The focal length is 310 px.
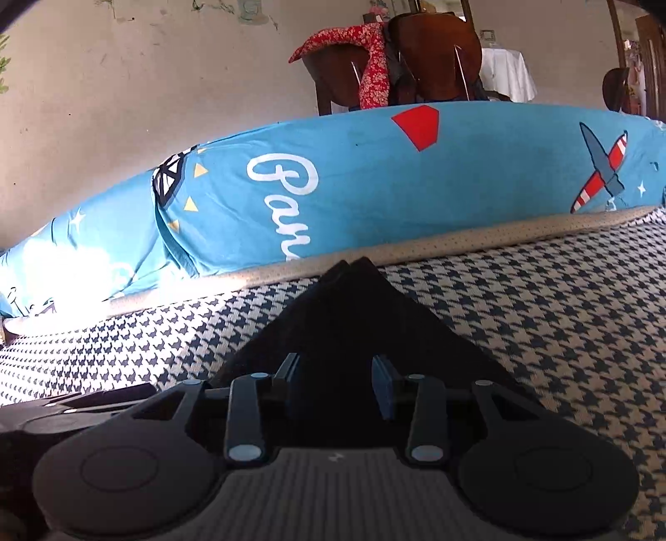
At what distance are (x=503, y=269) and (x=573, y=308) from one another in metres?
0.09

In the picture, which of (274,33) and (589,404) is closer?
(589,404)

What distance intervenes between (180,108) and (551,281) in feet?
3.93

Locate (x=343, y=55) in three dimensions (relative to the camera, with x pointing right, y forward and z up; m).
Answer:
(0.030, 0.954, 0.904)

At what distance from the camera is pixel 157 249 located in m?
0.37

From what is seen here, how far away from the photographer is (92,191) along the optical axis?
2.412 ft

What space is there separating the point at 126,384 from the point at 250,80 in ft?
4.18

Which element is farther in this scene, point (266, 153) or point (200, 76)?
point (200, 76)

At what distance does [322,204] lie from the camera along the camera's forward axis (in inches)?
13.84

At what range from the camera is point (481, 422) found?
66 millimetres

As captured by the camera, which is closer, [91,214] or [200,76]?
[91,214]

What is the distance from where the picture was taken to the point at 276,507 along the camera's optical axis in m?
0.04

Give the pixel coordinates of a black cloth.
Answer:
(354, 316)

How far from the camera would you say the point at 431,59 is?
0.78 m

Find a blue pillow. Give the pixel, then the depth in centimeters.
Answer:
[375,187], 34.3 centimeters

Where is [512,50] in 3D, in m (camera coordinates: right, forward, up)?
(0.784, 0.895, 1.060)

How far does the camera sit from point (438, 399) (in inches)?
3.04

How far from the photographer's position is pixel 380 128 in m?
0.32

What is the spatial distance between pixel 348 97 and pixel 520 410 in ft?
4.46
